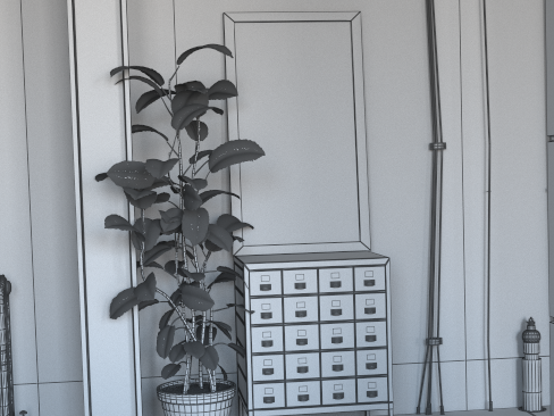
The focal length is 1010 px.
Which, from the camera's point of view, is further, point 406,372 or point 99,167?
point 406,372

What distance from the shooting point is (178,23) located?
5.93 metres

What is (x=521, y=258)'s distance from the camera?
20.4 ft

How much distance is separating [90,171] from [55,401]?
1.51 meters

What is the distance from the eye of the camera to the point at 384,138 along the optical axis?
240 inches

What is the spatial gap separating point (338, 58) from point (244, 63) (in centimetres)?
56

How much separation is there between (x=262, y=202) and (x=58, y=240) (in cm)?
121

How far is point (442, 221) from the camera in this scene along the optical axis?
6.16m

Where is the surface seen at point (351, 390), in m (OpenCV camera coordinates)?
(0.40, 0.99, 5.42)

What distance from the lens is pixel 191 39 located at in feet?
19.5

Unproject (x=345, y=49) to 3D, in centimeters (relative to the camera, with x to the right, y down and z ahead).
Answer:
(41, -94, 601)

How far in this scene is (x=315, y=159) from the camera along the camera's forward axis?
5946 mm

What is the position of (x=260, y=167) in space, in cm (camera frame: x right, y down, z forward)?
(-10, -23, 590)

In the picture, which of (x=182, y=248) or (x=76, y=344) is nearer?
(x=182, y=248)

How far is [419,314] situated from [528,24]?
1.89m

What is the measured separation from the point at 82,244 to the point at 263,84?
1.50 m

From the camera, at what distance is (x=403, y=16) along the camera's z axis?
6096mm

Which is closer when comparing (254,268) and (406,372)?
(254,268)

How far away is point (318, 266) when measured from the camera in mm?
5381

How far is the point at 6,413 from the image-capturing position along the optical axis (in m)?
5.52

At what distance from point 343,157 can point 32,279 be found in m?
1.96
